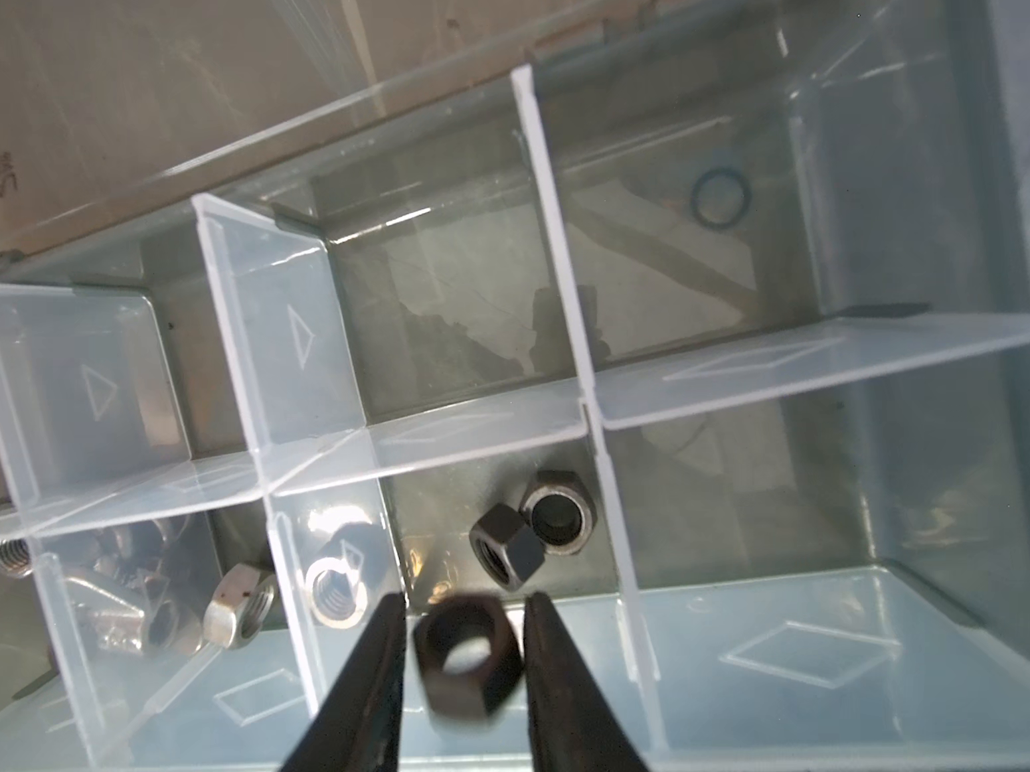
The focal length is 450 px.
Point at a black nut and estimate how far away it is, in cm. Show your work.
Position in the image: (462, 624)
Endpoints: (420, 671), (517, 645)
Apparent size = √((517 − 420)² + (671 − 645)²) = 100 px
Actual size ≈ 1.9 cm
Depth = focal length × actual size ÷ apparent size = 450 × 1.9 ÷ 100 = 8.6 cm
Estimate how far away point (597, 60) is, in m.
0.09
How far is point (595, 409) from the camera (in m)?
0.08
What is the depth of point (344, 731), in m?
0.06
